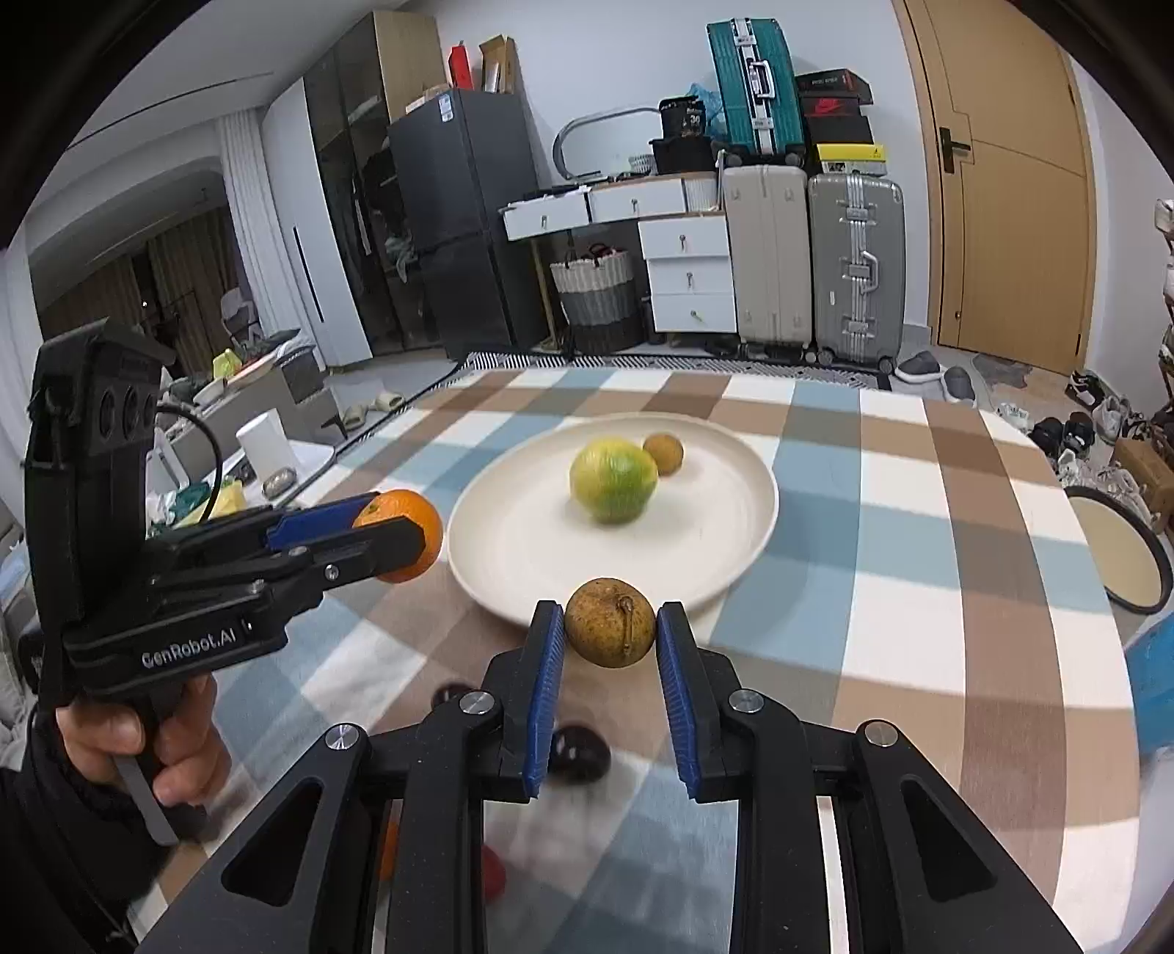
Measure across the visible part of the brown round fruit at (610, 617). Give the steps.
True size ≈ 2.5 cm
Edge pixels: (610, 577), (610, 668)
Apparent size = 668 - 577 = 91 px
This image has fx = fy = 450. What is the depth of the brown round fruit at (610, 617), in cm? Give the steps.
Depth = focal length × true size / apparent size = 450 × 2.5 / 91 = 12.4 cm
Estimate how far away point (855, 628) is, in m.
0.190
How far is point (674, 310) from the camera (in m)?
1.681
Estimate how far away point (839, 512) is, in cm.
25.5
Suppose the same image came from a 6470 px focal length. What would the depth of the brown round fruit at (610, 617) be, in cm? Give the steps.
Depth = focal length × true size / apparent size = 6470 × 2.5 / 91 = 177.7 cm
